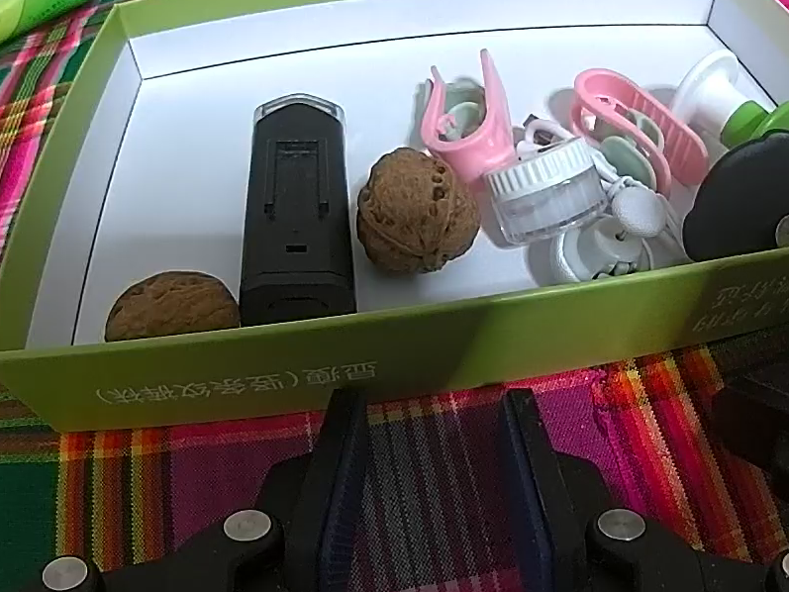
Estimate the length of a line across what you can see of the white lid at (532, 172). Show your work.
Physical size ≈ 2.6 cm
Endpoints: (487, 187), (591, 154)
Size in pixels = √((591 − 487)² + (187 − 154)²) = 109 px
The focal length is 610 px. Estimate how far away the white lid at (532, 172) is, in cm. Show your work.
Depth = focal length × physical size / size in pixels = 610 × 2.6 / 109 = 14.6 cm
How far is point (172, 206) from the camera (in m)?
0.17
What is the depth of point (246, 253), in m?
0.13
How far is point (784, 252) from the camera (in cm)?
11.1
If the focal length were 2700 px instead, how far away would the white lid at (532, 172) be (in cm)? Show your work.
Depth = focal length × physical size / size in pixels = 2700 × 2.6 / 109 = 64.4 cm
